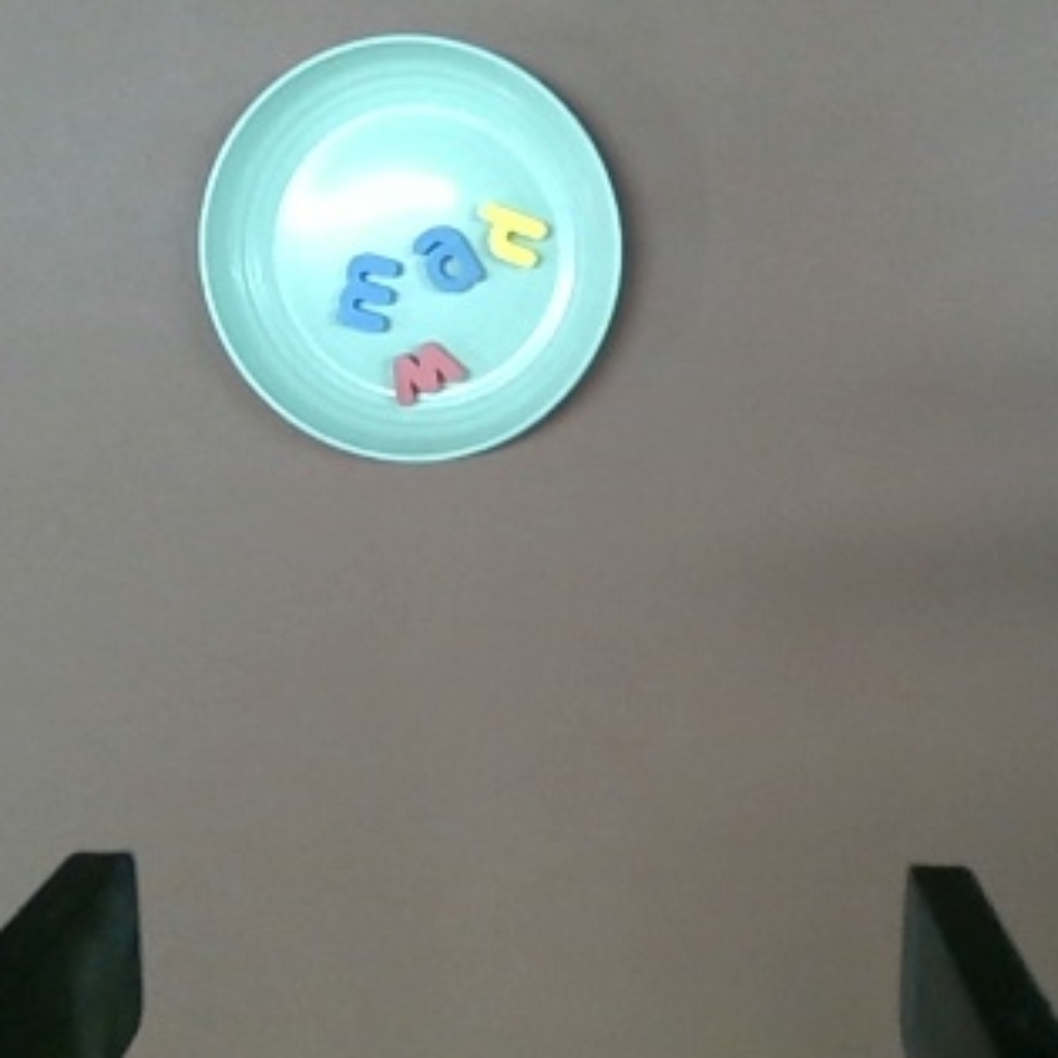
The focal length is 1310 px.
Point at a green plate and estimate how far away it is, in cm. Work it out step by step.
Pixel: (411, 236)
Edge pixels: (411, 38), (411, 461)
Size in pixels = 461 - 38 = 423 px
Actual size ≈ 19.9 cm
Depth = focal length * actual size / size in pixels = 1310 * 19.9 / 423 = 61.6 cm
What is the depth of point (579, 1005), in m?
0.70
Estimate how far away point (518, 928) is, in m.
0.69
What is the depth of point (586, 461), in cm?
65.3
